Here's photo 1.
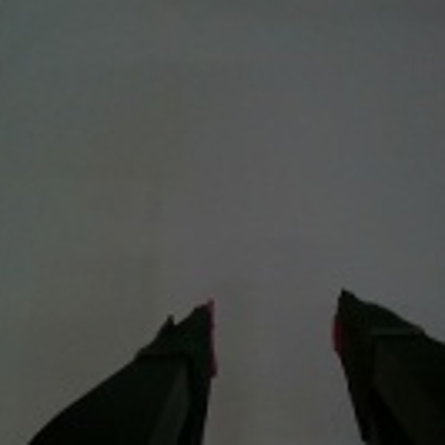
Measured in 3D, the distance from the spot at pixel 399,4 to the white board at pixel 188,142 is 0.119 m.
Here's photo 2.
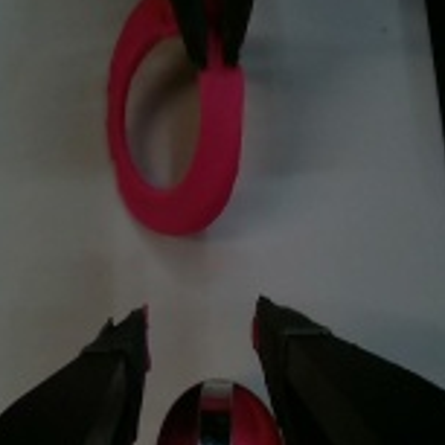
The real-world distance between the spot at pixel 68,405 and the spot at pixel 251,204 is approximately 0.157 m.
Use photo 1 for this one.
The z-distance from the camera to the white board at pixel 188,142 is 0.256 m.
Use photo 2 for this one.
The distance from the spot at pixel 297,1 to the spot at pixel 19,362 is 0.205 m.
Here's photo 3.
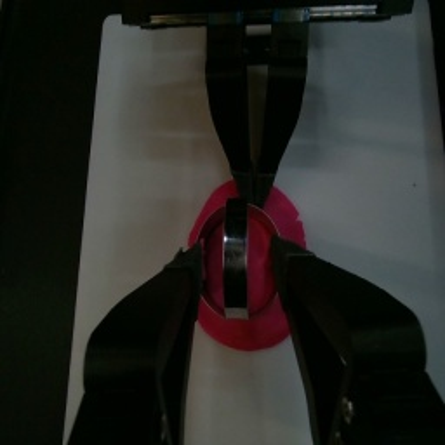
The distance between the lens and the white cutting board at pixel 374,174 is 0.190 m.
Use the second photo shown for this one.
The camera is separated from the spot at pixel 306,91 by 0.245 m.
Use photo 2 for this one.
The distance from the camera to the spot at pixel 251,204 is 0.232 m.
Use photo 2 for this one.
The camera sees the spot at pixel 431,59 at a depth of 0.248 m.
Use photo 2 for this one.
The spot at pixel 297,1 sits 0.258 m from the camera.
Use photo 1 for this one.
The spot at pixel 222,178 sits 0.249 m from the camera.
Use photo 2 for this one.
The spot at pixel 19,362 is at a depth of 0.216 m.
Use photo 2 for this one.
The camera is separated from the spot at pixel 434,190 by 0.231 m.
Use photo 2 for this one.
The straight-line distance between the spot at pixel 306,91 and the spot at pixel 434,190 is 0.072 m.
